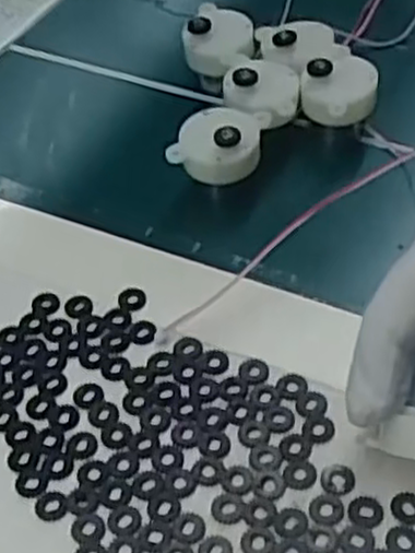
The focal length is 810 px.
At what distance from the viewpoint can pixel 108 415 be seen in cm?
27.6

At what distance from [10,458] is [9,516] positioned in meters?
0.022

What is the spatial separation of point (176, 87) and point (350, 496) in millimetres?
232

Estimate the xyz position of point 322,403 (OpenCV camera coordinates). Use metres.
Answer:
(0.039, 0.043, 0.272)

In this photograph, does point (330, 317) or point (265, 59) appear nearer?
point (330, 317)

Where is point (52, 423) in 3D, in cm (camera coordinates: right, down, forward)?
(-5.3, 5.1, 27.6)

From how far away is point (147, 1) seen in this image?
457 mm

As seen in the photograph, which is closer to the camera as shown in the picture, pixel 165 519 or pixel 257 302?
pixel 165 519

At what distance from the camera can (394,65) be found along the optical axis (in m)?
0.412

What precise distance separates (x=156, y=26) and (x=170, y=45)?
0.082ft

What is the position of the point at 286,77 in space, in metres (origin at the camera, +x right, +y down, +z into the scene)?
(0.034, -0.082, 0.364)

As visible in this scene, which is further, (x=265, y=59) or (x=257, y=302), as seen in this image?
(x=265, y=59)

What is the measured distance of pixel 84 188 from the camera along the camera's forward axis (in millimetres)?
362

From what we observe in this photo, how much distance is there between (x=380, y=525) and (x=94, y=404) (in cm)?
10.5

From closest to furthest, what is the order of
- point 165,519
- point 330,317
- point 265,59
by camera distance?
1. point 165,519
2. point 330,317
3. point 265,59

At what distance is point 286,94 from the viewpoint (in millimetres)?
356

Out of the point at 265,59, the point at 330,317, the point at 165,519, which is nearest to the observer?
the point at 165,519

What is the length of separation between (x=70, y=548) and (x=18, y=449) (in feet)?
0.139

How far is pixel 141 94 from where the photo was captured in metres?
0.408

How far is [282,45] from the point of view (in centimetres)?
37.3

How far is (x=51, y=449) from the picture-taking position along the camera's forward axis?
0.881 feet

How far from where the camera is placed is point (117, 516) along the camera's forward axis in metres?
0.249

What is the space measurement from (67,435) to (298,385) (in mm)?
81
